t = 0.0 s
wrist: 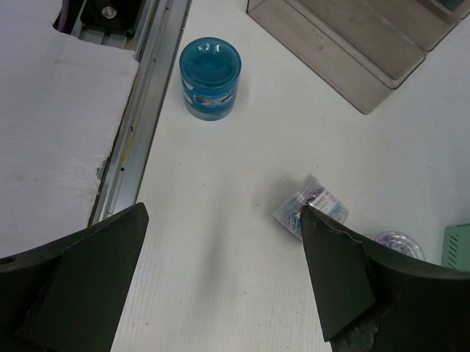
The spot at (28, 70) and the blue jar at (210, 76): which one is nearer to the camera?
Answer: blue jar at (210, 76)
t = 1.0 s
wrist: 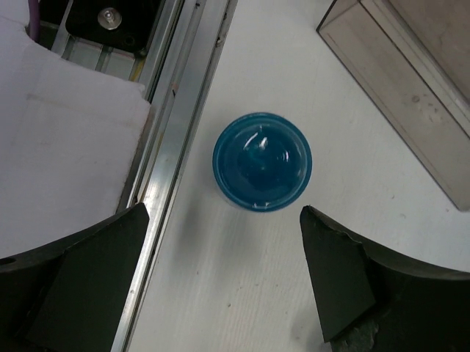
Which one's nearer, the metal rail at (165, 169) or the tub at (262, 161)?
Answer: tub
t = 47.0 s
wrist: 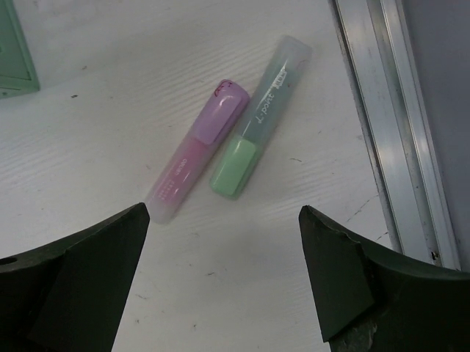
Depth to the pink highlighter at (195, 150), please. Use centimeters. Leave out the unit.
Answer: 20.4
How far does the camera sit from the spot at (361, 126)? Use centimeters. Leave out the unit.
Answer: 21.0
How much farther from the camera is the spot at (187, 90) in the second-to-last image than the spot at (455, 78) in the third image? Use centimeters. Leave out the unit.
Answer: 6.0
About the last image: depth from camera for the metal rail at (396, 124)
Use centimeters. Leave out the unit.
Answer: 21.6
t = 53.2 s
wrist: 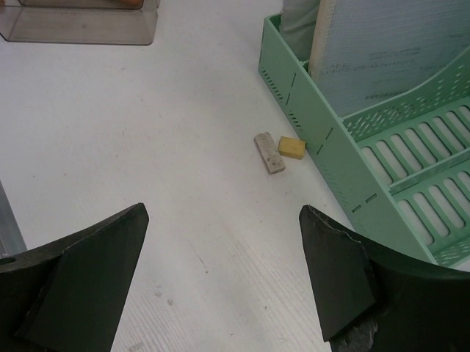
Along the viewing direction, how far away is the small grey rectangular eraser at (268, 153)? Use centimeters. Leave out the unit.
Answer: 35.8
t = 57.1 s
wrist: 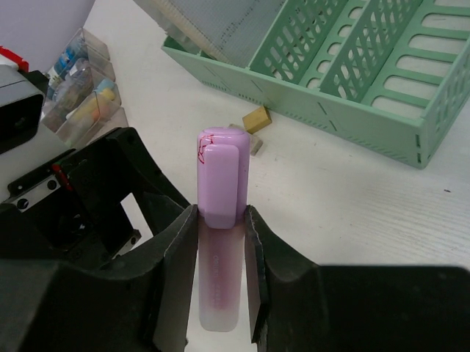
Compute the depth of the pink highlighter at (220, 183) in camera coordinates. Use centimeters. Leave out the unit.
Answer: 12.7
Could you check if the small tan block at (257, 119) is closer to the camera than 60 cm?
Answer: Yes
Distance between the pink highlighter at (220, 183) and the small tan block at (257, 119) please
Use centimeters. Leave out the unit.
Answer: 24.0
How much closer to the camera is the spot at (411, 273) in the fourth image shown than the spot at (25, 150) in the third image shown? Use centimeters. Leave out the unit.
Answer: 15.2
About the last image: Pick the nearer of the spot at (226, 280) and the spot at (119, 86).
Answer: spot at (226, 280)
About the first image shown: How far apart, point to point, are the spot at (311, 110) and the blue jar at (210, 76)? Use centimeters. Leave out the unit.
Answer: 14.8
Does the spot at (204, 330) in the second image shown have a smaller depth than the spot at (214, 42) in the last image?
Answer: Yes
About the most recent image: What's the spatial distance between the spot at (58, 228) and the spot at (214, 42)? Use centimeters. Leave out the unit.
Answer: 24.4
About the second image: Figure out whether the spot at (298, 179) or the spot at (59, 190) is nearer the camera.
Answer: spot at (298, 179)
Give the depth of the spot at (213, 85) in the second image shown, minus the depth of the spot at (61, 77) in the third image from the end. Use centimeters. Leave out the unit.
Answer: 5.2
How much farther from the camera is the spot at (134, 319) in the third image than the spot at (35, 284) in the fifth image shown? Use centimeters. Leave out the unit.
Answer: 22.1
